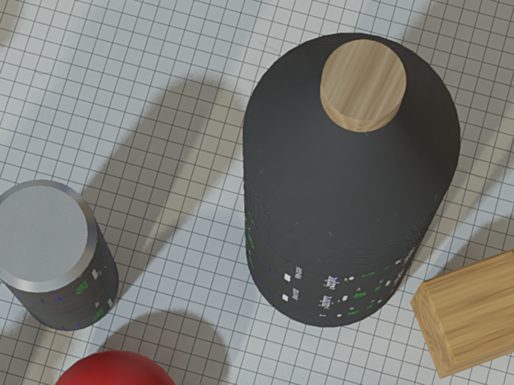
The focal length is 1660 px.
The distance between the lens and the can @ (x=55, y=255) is thirty inches.
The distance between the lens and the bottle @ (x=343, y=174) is twenty-five inches.
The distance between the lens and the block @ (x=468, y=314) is thirty-two inches.
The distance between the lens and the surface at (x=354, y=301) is thirty-two inches.
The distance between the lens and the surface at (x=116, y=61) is thirty-six inches.
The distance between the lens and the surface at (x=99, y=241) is thirty inches.
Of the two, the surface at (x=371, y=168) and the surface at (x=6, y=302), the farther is the surface at (x=6, y=302).
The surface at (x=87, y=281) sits thirty-one inches from the camera.
